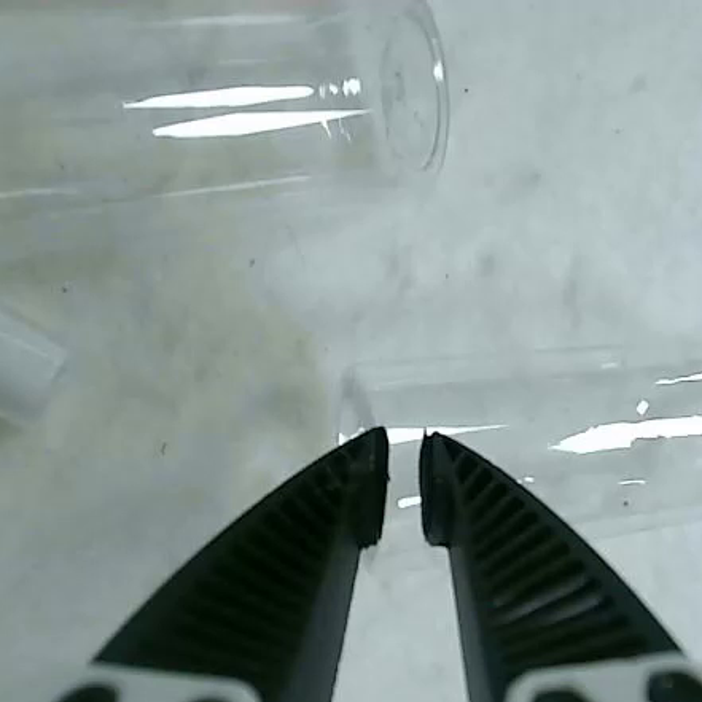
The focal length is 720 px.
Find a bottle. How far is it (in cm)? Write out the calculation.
Location: (635, 436)
Opposite edges: (573, 351), (584, 527)
Span in pixels = sqrt((584 - 573)^2 + (527 - 351)^2) = 176 px
True span: about 5.2 cm
Depth = focal length * true span / span in pixels = 720 * 5.2 / 176 = 21.3 cm
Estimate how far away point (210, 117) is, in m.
0.178
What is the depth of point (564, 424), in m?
0.204
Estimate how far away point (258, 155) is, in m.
0.183
